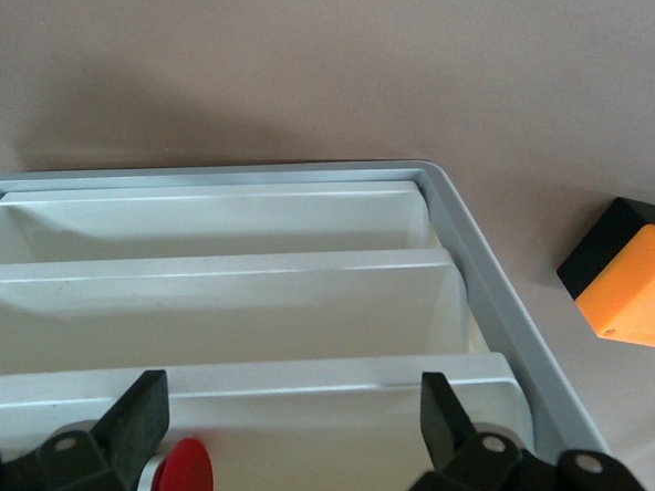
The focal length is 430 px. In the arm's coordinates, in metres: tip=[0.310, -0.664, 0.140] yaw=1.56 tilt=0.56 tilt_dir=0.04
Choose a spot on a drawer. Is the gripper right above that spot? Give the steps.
Drawer: at (330, 375)
Going straight down, the gripper lands at: (295, 394)
Error right in the image ≈ 0.013 m
Error up in the image ≈ 0.012 m
Image right, in the arm's axes = (cos(yaw), sin(yaw)) = (cos(1.56), sin(1.56)) = (0.011, 1.000)
Image up, in the arm's axes = (-sin(yaw), cos(yaw)) = (-1.000, 0.011)
Move = error right · image right + error up · image up = 0.013 · (0.011, 1.000) + 0.012 · (-1.000, 0.011) = (-0.012, 0.013) m
Goal = tip + move = (0.310, -0.664) + (-0.012, 0.013) = (0.298, -0.651) m
Distance to move = √((-0.012)² + 0.013²) = 0.018 m
Lined up (within 0.02 m)? 0.018 < 0.02, so yes
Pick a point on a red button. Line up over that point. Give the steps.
Red button: at (183, 470)
Going straight down, the gripper lands at: (295, 394)
Error right in the image ≈ -0.045 m
Error up in the image ≈ -0.021 m
Image right, in the arm's axes = (cos(yaw), sin(yaw)) = (cos(1.56), sin(1.56)) = (0.011, 1.000)
Image up, in the arm's axes = (-sin(yaw), cos(yaw)) = (-1.000, 0.011)
Move = error right · image right + error up · image up = -0.045 · (0.011, 1.000) + (-0.021) · (-1.000, 0.011) = (0.021, -0.045) m
Goal = tip + move = (0.310, -0.664) + (0.021, -0.045) = (0.331, -0.709) m
Distance to move = √(0.021² + (-0.045)²) = 0.050 m
Already lined up (within 0.02 m)? 0.050 ≥ 0.02, so no
